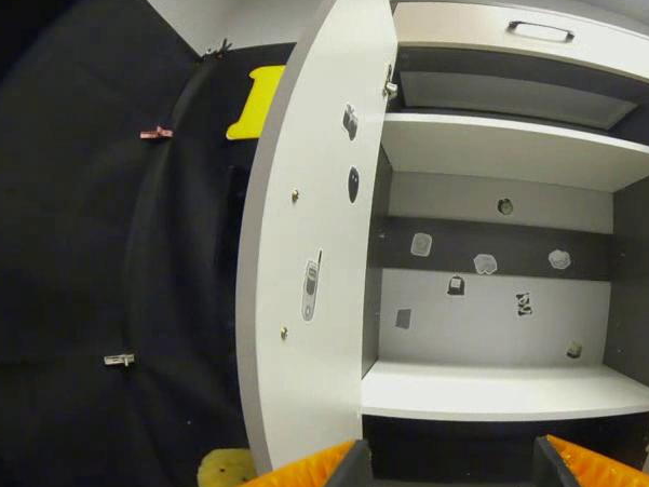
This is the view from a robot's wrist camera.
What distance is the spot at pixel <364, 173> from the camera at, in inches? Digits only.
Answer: 15.3
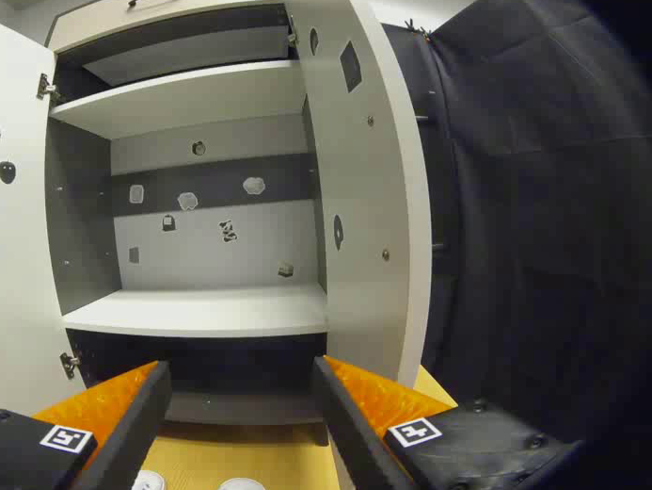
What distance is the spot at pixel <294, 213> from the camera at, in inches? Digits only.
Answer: 26.7
